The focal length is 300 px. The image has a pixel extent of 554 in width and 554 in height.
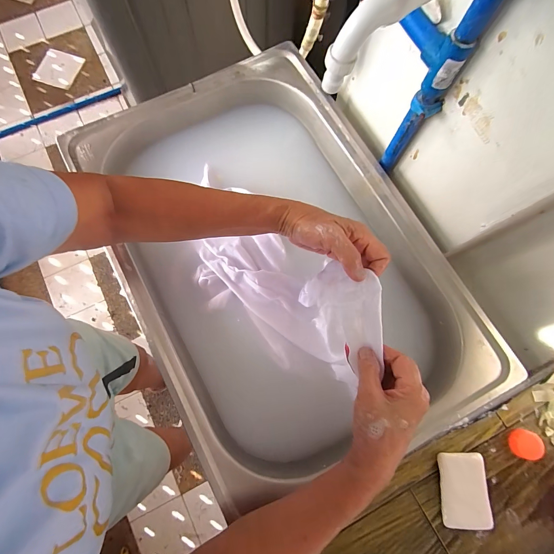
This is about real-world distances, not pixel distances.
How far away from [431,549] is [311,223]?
38.2cm

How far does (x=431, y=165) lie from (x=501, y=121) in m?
0.106

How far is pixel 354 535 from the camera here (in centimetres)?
32.4

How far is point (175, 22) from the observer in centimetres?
76.4

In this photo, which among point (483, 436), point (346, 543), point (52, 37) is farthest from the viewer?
point (52, 37)

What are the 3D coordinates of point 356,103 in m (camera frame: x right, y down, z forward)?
(0.124, -0.277, 0.504)

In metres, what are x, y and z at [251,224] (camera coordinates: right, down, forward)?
(-0.031, -0.059, 0.347)

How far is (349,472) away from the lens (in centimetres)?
26.9

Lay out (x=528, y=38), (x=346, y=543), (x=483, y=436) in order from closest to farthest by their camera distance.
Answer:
(x=528, y=38) < (x=346, y=543) < (x=483, y=436)

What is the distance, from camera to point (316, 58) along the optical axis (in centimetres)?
59.6

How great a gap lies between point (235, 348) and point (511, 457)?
359 millimetres

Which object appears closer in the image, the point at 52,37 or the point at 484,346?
the point at 484,346

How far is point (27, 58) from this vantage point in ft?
4.671

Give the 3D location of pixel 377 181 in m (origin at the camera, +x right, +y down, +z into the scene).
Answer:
(0.142, -0.135, 0.448)

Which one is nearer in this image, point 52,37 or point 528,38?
point 528,38

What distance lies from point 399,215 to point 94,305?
3.898 ft

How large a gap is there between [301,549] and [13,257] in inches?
13.24

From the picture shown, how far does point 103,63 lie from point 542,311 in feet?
6.317

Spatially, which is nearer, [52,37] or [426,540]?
[426,540]

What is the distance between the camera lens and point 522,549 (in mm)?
332

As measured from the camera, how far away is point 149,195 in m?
0.321

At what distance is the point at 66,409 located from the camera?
0.669ft

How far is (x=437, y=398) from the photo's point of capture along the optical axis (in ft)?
1.233
